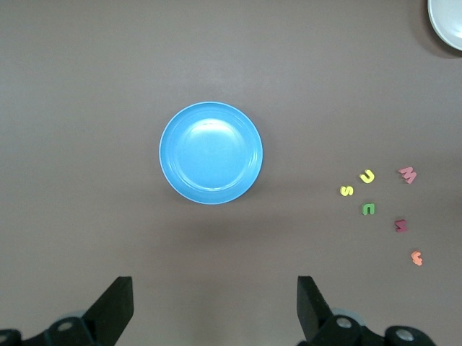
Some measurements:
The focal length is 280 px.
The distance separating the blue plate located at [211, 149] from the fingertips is 40.8 cm.
